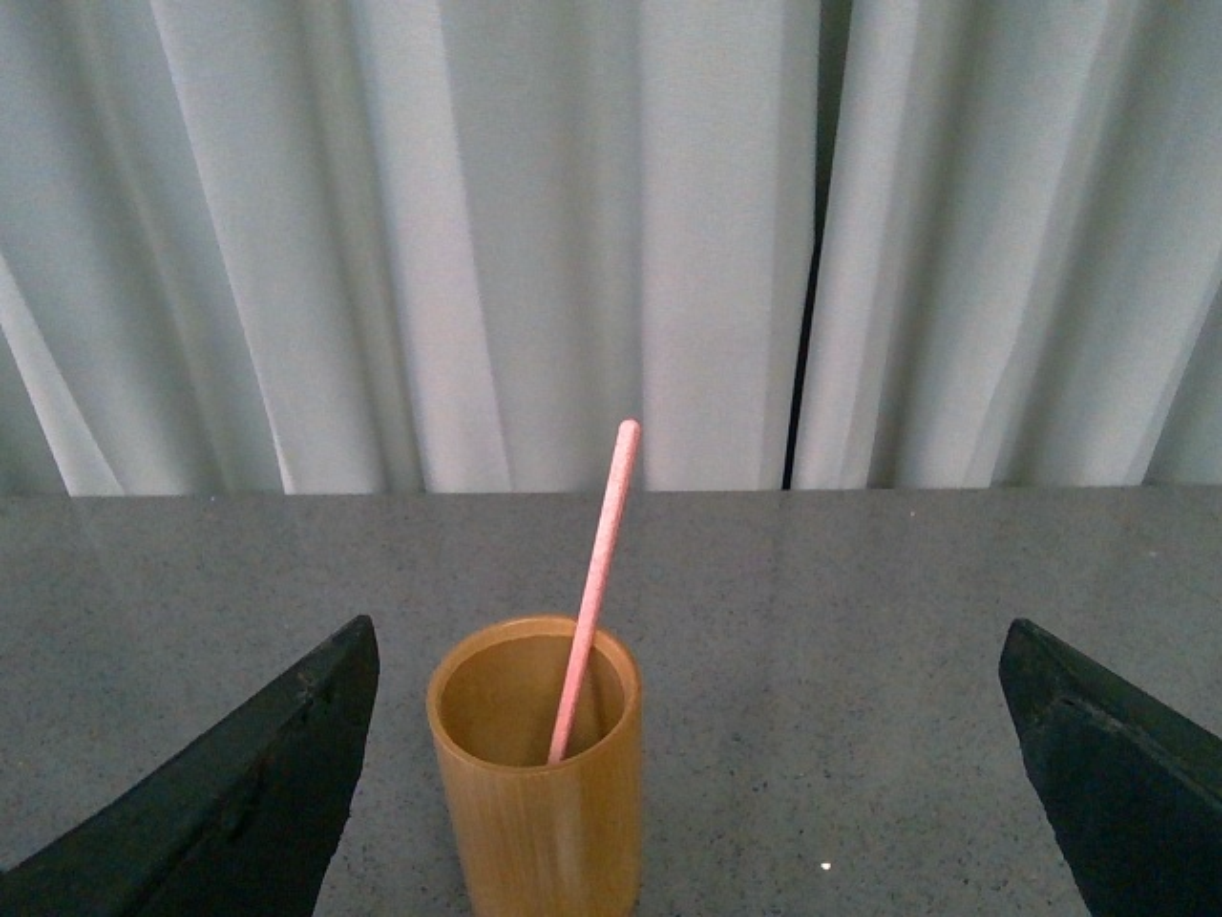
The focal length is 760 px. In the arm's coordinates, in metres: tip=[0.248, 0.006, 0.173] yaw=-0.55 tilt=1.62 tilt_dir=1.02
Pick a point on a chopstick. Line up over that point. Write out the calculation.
Chopstick: pixel (594, 587)
Where the gripper would land: below the image
Error right in the image ≈ -0.020 m
Error up in the image ≈ 0.176 m
Image right, in the arm's axes = (cos(yaw), sin(yaw)) = (cos(-0.55), sin(-0.55)) = (0.853, -0.523)
Image up, in the arm's axes = (-sin(yaw), cos(yaw)) = (0.523, 0.853)
Move = error right · image right + error up · image up = -0.020 · (0.853, -0.523) + 0.176 · (0.523, 0.853) = (0.075, 0.161) m
Target = tip + move = (0.248, 0.006) + (0.075, 0.161) = (0.323, 0.167) m
Distance to move = √(0.075² + 0.161²) = 0.178 m
Already lined up (within 0.02 m)? 0.178 ≥ 0.02, so no
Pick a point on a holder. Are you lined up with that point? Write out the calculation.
Holder: pixel (537, 788)
Where the gripper would land: below the image
Error right in the image ≈ -0.039 m
Error up in the image ≈ 0.106 m
Image right, in the arm's axes = (cos(yaw), sin(yaw)) = (cos(-0.55), sin(-0.55)) = (0.853, -0.523)
Image up, in the arm's axes = (-sin(yaw), cos(yaw)) = (0.523, 0.853)
Move = error right · image right + error up · image up = -0.039 · (0.853, -0.523) + 0.106 · (0.523, 0.853) = (0.022, 0.111) m
Target = tip + move = (0.248, 0.006) + (0.022, 0.111) = (0.270, 0.117) m
Distance to move = √(0.022² + 0.111²) = 0.113 m
Lined up (within 0.02 m)? 0.113 ≥ 0.02, so no
